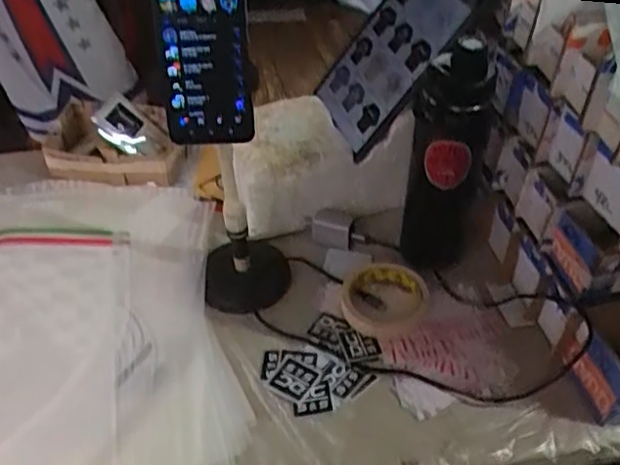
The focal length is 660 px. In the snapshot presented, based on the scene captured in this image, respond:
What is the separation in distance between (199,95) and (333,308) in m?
0.307

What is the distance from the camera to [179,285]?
0.783 m

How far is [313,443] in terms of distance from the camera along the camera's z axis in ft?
2.053

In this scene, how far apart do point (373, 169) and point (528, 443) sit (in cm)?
36.1

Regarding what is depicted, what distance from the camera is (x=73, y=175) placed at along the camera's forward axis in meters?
0.925

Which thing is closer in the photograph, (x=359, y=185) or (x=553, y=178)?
(x=553, y=178)

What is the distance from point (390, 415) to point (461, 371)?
0.094m

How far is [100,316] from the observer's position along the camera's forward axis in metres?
0.773

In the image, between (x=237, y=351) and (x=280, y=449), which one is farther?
(x=237, y=351)

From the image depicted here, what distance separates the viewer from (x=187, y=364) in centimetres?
68.5

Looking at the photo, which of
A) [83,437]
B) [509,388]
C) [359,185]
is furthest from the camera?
[359,185]

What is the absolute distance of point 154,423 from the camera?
622 mm

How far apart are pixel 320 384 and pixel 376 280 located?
146 mm

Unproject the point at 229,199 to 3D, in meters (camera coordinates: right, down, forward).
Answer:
(-0.087, -0.035, 0.713)

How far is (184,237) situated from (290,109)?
0.217 metres

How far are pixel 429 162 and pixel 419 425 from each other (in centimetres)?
26.2

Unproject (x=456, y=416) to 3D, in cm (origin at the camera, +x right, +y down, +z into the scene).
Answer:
(14.3, 18.1, 64.6)

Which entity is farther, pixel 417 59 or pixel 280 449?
pixel 417 59

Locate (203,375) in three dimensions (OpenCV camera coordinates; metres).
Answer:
(-0.107, 0.145, 0.667)

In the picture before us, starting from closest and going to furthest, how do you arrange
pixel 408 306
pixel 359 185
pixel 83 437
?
1. pixel 83 437
2. pixel 408 306
3. pixel 359 185

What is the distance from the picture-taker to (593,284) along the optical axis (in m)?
0.627

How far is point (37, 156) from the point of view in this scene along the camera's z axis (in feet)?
3.128

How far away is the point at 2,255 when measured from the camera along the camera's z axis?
0.818m
